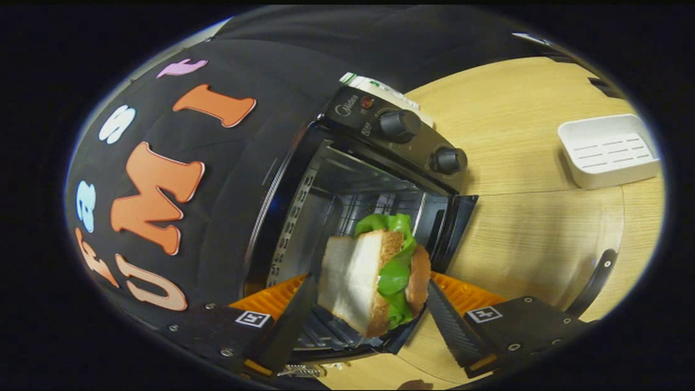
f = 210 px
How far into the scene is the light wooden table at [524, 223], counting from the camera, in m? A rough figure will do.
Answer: 0.14
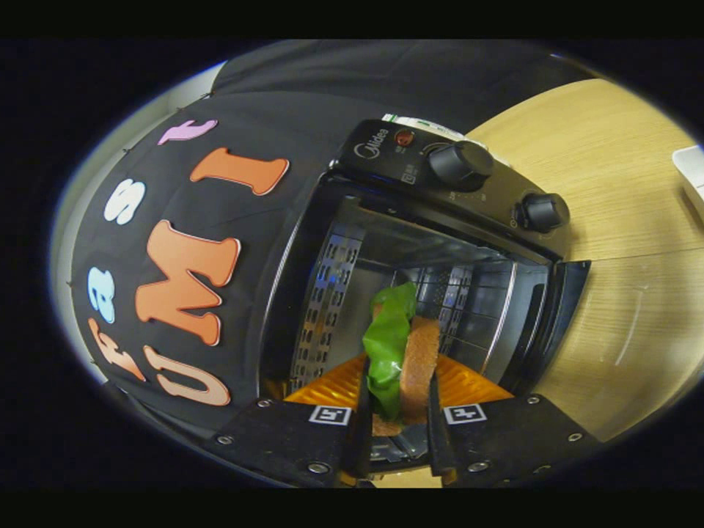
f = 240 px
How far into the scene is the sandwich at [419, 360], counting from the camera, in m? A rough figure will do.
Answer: 0.10
